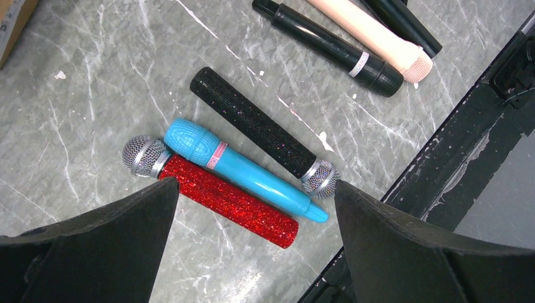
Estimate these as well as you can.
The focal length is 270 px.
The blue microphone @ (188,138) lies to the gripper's left.
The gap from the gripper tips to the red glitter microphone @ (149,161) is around 21 cm.
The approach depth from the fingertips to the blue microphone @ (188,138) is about 14 cm.
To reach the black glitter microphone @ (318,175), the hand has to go right.
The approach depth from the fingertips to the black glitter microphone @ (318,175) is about 11 cm.
